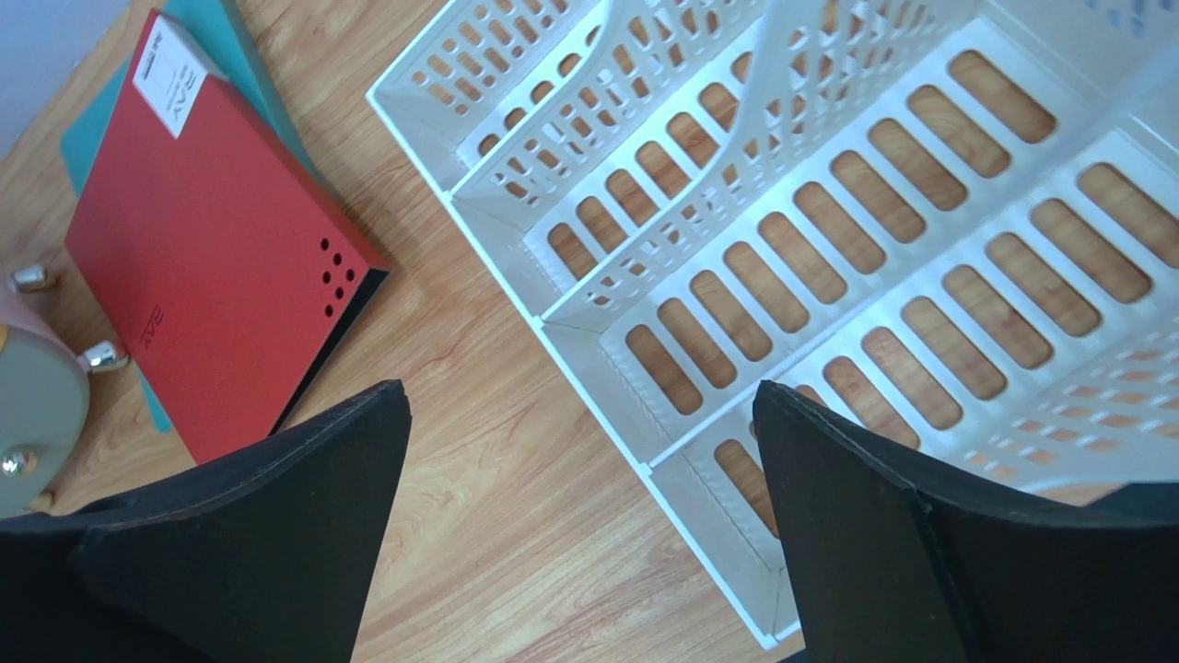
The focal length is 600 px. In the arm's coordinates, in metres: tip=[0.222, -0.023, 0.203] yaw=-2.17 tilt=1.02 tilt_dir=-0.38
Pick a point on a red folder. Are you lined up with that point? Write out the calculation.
Red folder: at (231, 268)
Going straight down, the gripper lands at: (703, 392)
Offset right in the picture ≈ -0.326 m
Offset up in the picture ≈ 0.089 m
Picture right, in the arm's axes = (cos(yaw), sin(yaw)) = (cos(-2.17), sin(-2.17)) = (-0.564, -0.826)
Picture up, in the arm's axes = (-sin(yaw), cos(yaw)) = (0.826, -0.564)
Move = offset right × picture right + offset up × picture up = -0.326 × (-0.564, -0.826) + 0.089 × (0.826, -0.564) = (0.257, 0.219) m
New position = tip + move = (0.222, -0.023) + (0.257, 0.219) = (0.479, 0.196) m
Distance to move = √(0.257² + 0.219²) = 0.338 m
Lined up (within 0.02 m)? 0.338 ≥ 0.02, so no
